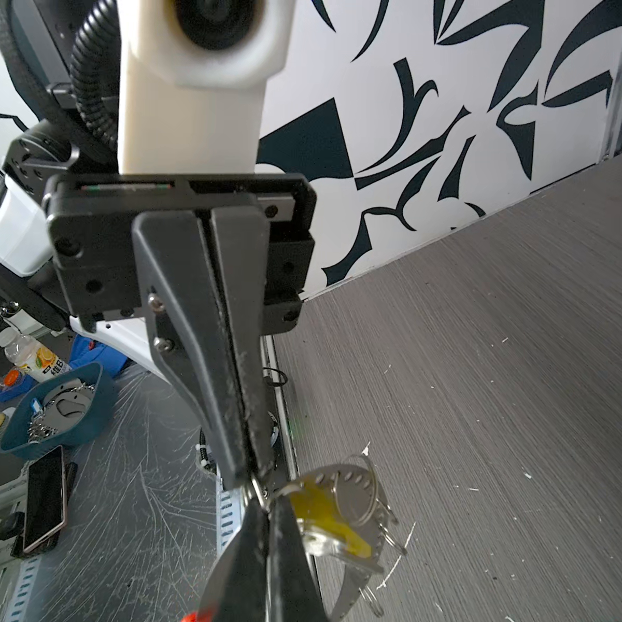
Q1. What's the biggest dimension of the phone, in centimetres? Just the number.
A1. 15.7

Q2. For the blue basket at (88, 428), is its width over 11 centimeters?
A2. Yes

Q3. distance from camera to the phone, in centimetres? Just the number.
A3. 66.6

